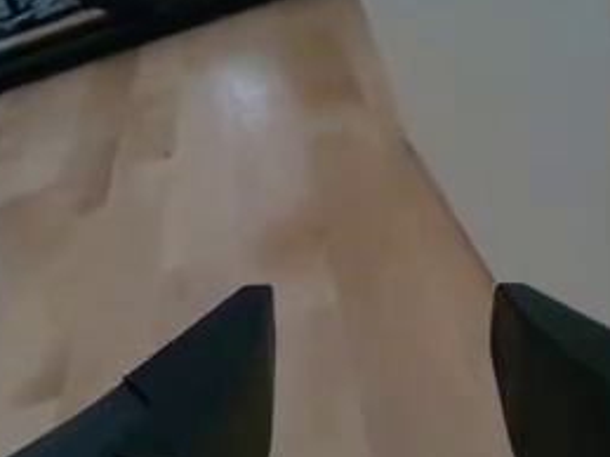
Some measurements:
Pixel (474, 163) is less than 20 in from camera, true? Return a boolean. true
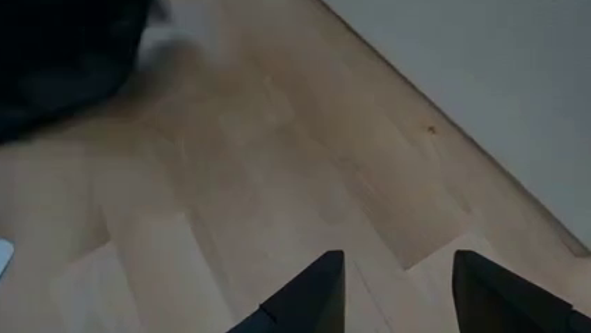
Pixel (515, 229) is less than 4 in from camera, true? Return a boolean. false
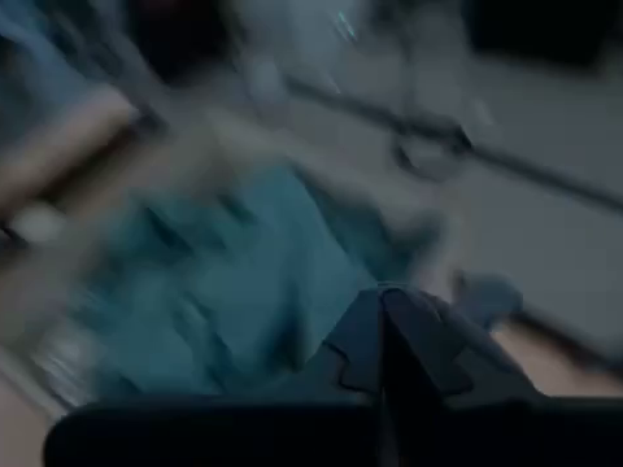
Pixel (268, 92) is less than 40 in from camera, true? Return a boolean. false
